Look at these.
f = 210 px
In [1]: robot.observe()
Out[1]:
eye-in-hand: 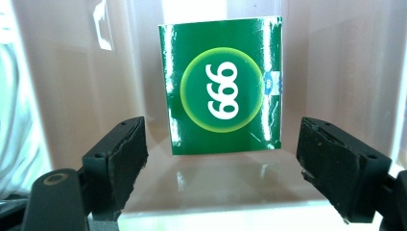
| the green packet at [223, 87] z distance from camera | 13 cm |
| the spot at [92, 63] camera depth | 20 cm |
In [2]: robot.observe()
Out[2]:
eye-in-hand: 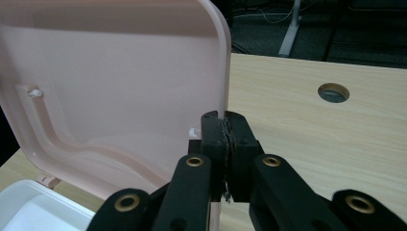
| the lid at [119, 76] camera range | 17 cm |
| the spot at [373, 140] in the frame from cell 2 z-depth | 30 cm |
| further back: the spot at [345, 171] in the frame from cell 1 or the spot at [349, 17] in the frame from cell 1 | The spot at [349, 17] in the frame from cell 1 |
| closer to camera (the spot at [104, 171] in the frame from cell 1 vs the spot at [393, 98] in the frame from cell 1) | The spot at [104, 171] in the frame from cell 1 |
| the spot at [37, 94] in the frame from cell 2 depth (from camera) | 20 cm |
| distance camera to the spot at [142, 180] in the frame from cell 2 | 19 cm |
